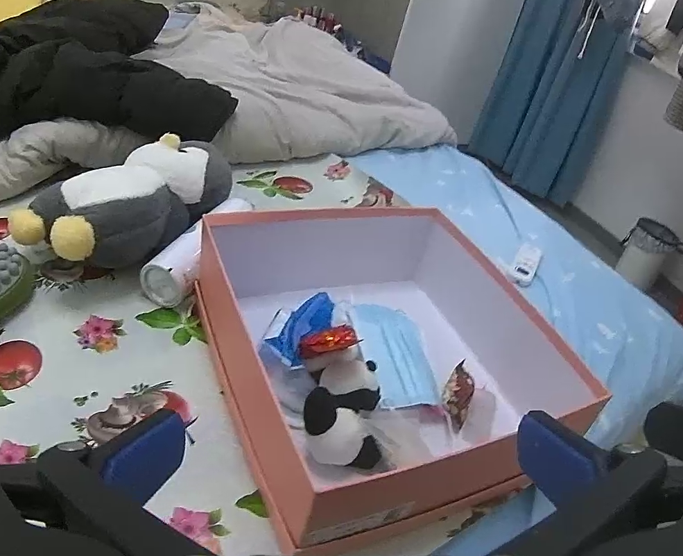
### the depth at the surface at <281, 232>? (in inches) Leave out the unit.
23.5

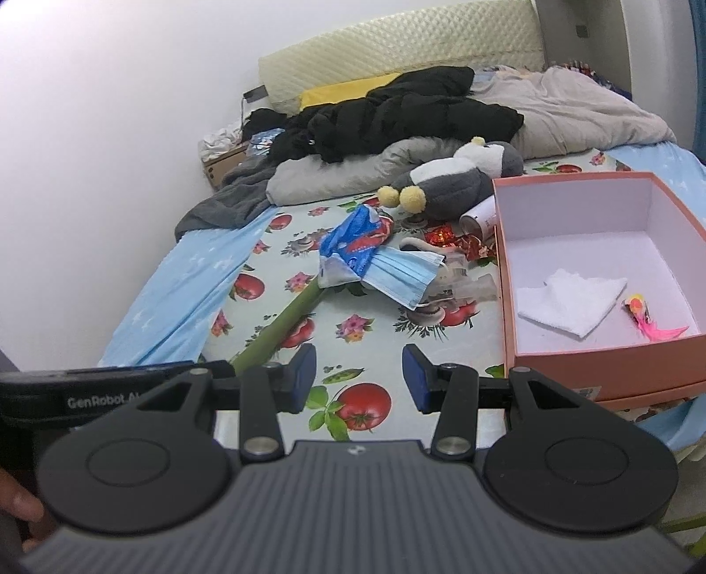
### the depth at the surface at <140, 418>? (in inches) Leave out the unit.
2.4

